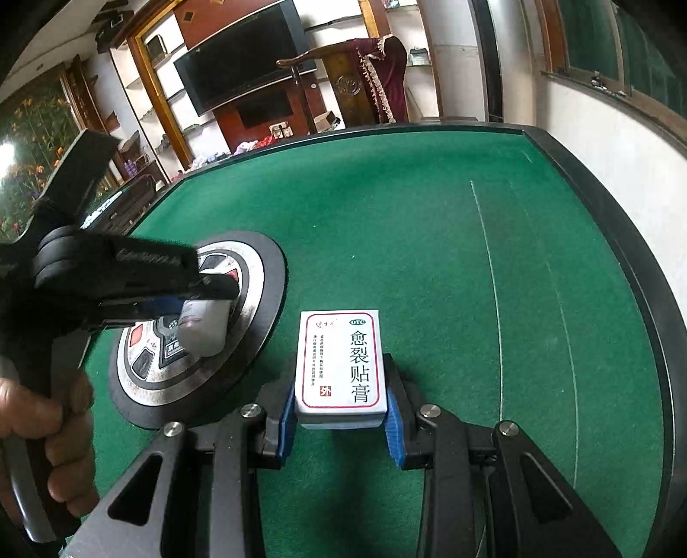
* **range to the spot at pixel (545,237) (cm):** 17
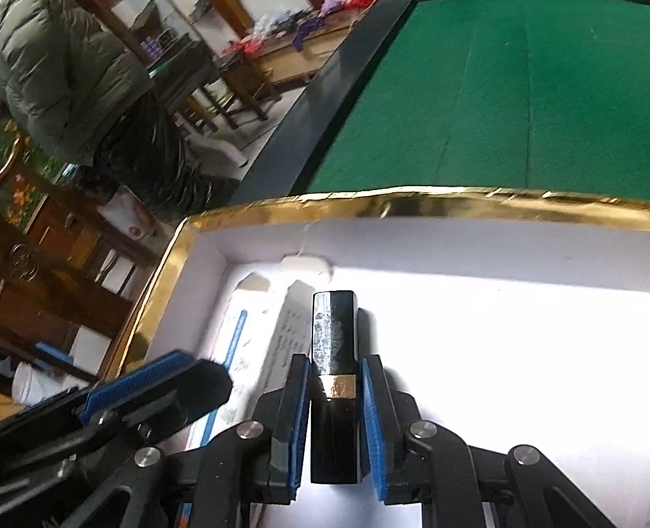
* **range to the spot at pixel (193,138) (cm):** 158
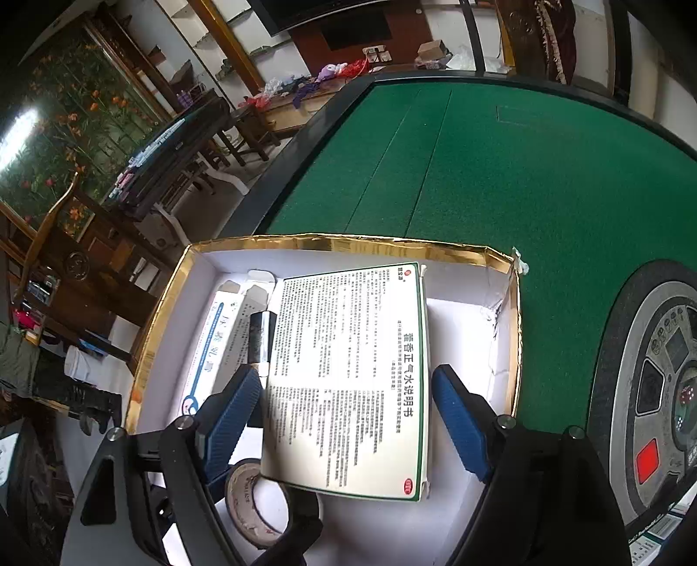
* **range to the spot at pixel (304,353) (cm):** 11
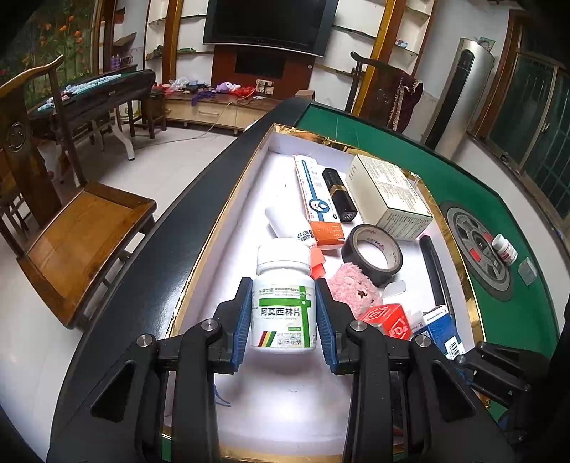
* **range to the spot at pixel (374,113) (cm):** 97
